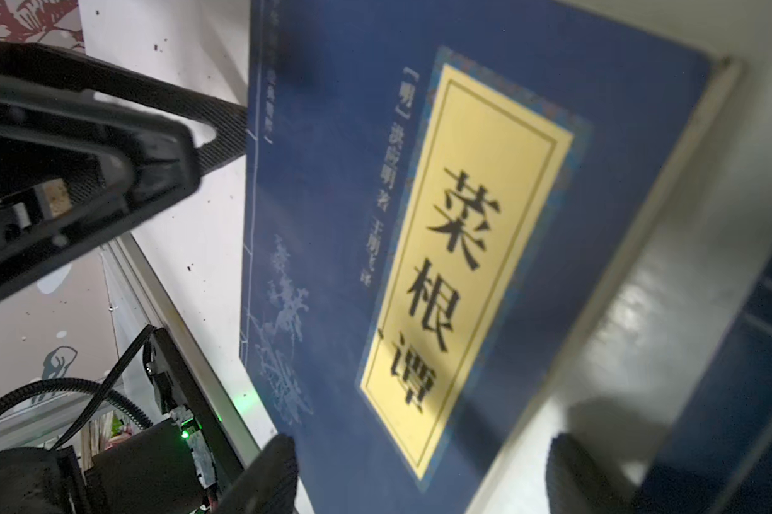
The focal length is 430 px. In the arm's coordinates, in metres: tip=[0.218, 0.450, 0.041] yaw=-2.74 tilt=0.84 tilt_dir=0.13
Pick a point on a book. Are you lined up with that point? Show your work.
Book: pixel (477, 128)
Spot straight below the gripper: (446, 431)
Gap right in the image ≈ 0.007 m
Gap up in the image ≈ 0.067 m
Image right, in the arm's axes = (cos(yaw), sin(yaw)) = (cos(-2.74), sin(-2.74)) = (-0.920, -0.391)
Image up, in the arm's axes = (-sin(yaw), cos(yaw)) = (0.391, -0.920)
Move = gap right · image right + gap up · image up = 0.007 · (-0.920, -0.391) + 0.067 · (0.391, -0.920) = (0.020, -0.064) m
Goal = tip + move = (0.218, 0.450) + (0.020, -0.064) = (0.238, 0.386) m
Distance to move = √(0.020² + (-0.064)²) = 0.067 m
Lined up (within 0.02 m)? 0.067 ≥ 0.02, so no
